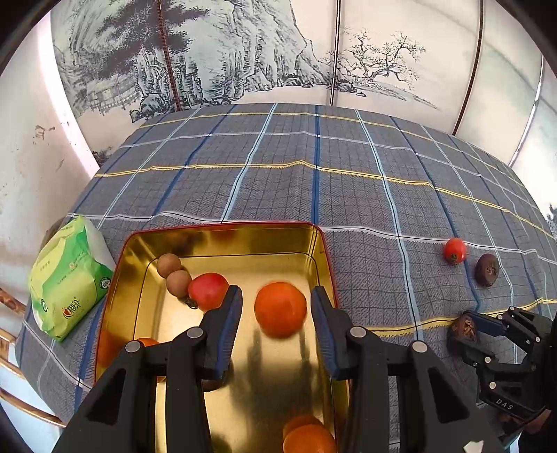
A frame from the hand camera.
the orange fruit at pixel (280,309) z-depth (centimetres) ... 14.5
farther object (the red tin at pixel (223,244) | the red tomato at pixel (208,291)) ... red tin
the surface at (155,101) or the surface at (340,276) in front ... surface at (340,276)
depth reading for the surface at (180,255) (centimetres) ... 19.9
